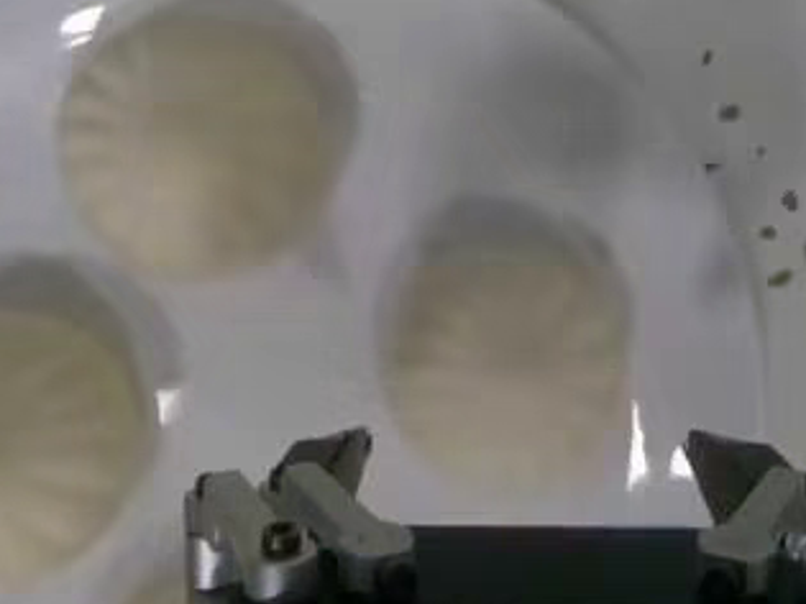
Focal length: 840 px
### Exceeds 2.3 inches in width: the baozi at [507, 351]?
yep

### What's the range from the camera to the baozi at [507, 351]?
around 11.6 inches

